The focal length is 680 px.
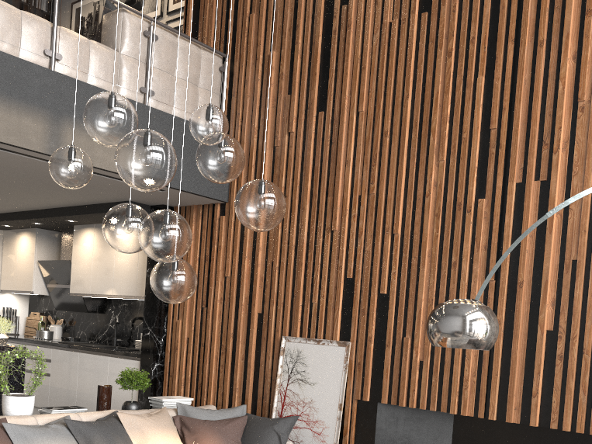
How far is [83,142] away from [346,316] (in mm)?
2396

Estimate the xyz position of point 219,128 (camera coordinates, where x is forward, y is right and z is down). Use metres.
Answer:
(2.98, -0.32, -0.38)

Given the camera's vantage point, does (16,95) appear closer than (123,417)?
No

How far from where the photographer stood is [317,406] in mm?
5318

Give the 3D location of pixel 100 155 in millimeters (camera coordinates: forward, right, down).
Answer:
(5512, -1503, -490)

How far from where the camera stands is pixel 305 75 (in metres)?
6.08

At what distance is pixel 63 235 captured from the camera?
8793mm

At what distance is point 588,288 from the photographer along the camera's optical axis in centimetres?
419

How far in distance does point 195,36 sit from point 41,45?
6.95 feet

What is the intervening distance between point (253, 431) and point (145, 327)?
2.13 m

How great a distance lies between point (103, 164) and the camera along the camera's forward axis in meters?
5.53

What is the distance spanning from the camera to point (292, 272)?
5.84 m

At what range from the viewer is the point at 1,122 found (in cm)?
495

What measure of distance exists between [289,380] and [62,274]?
162 inches

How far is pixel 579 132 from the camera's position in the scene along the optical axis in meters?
4.42

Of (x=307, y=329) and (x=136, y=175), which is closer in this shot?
(x=136, y=175)

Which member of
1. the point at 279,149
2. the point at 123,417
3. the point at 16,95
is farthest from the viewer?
the point at 279,149

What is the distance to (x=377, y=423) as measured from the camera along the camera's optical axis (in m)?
5.05

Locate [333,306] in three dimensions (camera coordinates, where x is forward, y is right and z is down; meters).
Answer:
(5.48, 0.30, 0.68)

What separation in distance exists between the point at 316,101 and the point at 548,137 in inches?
82.5

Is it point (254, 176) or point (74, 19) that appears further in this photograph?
point (254, 176)

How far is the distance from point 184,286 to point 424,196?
2.31m

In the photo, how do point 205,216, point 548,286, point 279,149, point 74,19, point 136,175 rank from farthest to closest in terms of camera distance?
1. point 205,216
2. point 279,149
3. point 74,19
4. point 548,286
5. point 136,175
